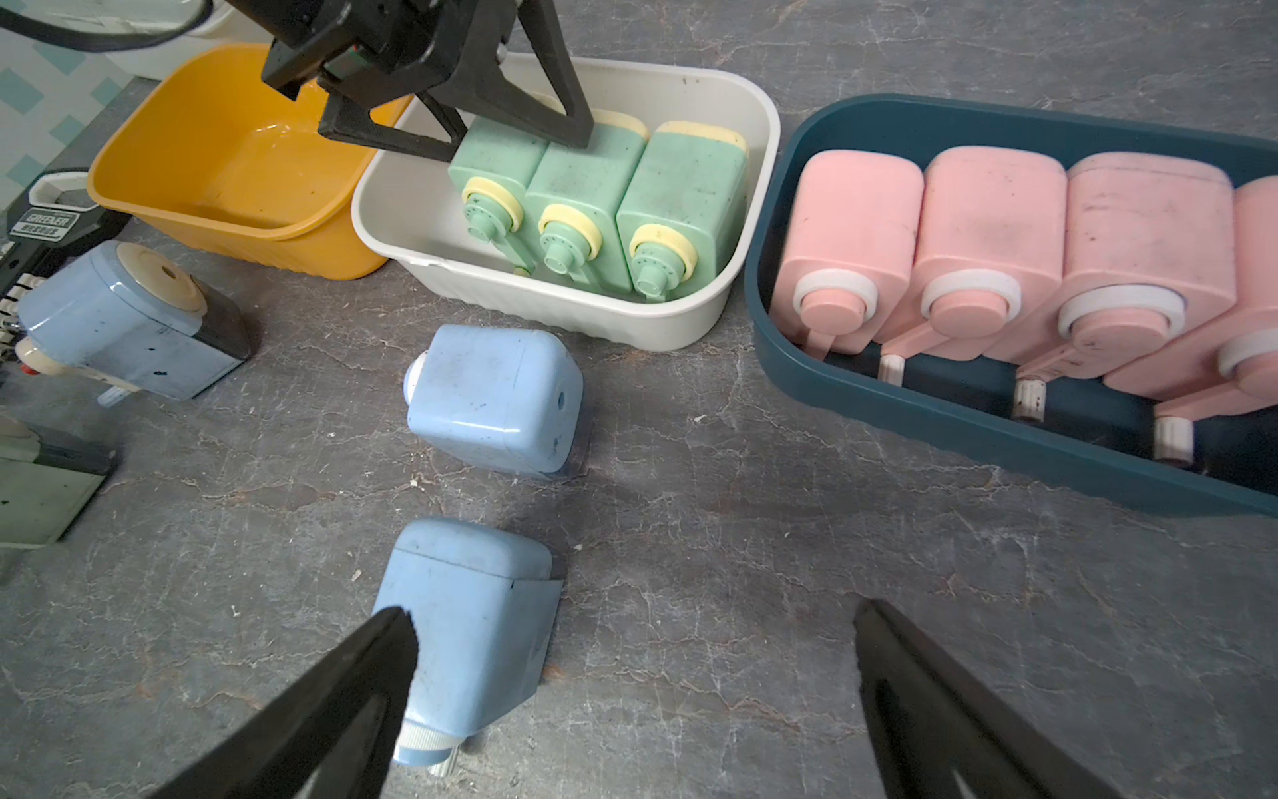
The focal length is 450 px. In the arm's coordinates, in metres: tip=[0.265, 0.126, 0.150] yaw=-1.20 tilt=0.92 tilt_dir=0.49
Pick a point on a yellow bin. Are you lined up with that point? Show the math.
Yellow bin: at (206, 229)
Going straight down, the gripper lands at: (672, 629)
Offset right in the image ≈ -0.298 m
Offset up in the image ≈ 0.216 m
Image right, in the arm's axes = (cos(yaw), sin(yaw)) = (cos(-1.20), sin(-1.20)) = (0.362, -0.932)
Image up, in the arm's axes = (-sin(yaw), cos(yaw)) = (0.932, 0.362)
Move = offset right * image right + offset up * image up = -0.298 * (0.362, -0.932) + 0.216 * (0.932, 0.362) = (0.093, 0.356) m
Goal = tip + move = (0.265, 0.126) + (0.093, 0.356) = (0.358, 0.482) m
Length of the move = sqrt(0.093^2 + 0.356^2) = 0.368 m
Lined up (within 0.02 m)? 0.368 >= 0.02, so no
